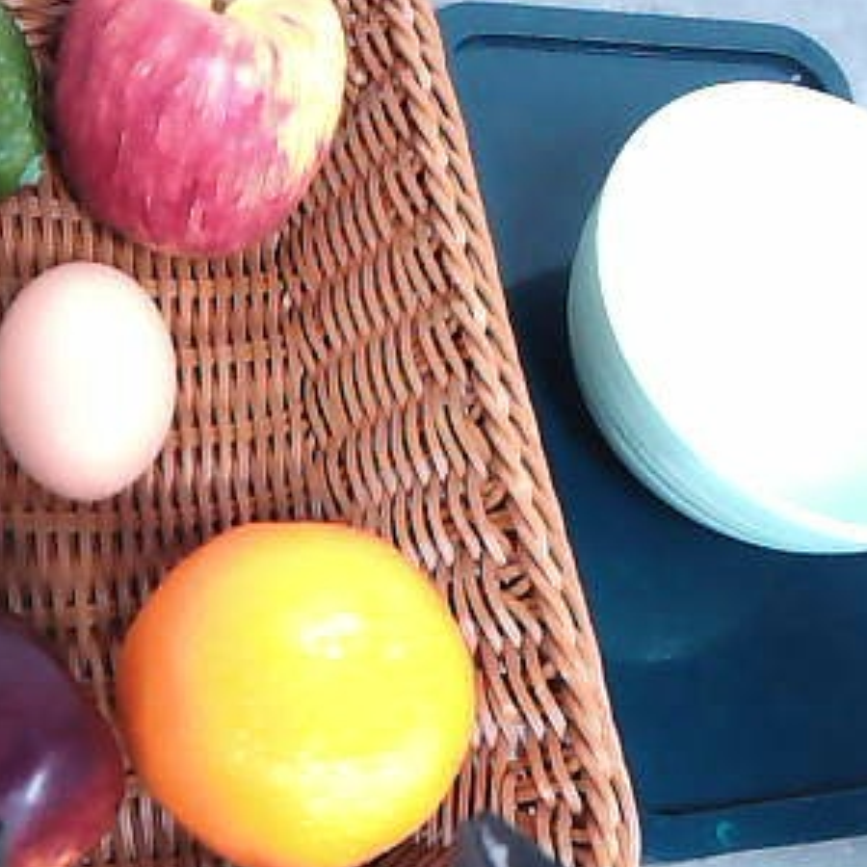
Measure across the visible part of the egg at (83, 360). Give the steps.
Real size ≈ 5.6 cm
Endpoints: (83, 264), (83, 501)
Size in the image = 501 − 264 = 237 px
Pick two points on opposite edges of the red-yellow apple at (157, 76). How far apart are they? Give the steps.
Real size ≈ 6.7 cm
Endpoints: (62, 45), (331, 135)
Size in the image = √((331 − 62)² + (135 − 45)²) = 284 px
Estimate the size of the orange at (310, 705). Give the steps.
Real size ≈ 7.4 cm
Endpoints: (163, 582), (434, 808)
Size in the image = √((434 − 163)² + (808 − 582)²) = 353 px
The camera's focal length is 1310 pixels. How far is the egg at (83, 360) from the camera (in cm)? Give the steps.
Distance = focal length × real size / size in the image = 1310 × 5.6 / 237 = 31.0 cm
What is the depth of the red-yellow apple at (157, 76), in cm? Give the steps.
Distance = focal length × real size / size in the image = 1310 × 6.7 / 284 = 30.9 cm
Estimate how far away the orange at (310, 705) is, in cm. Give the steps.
Distance = focal length × real size / size in the image = 1310 × 7.4 / 353 = 27.5 cm
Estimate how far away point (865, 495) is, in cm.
37.4
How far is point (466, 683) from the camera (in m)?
0.28
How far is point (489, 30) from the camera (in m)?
0.43
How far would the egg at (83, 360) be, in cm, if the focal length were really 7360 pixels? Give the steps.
Distance = focal length × real size / size in the image = 7360 × 5.6 / 237 = 173.9 cm
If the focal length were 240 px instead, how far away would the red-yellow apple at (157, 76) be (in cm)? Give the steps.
Distance = focal length × real size / size in the image = 240 × 6.7 / 284 = 5.7 cm
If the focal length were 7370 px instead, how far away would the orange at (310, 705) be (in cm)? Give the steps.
Distance = focal length × real size / size in the image = 7370 × 7.4 / 353 = 154.5 cm
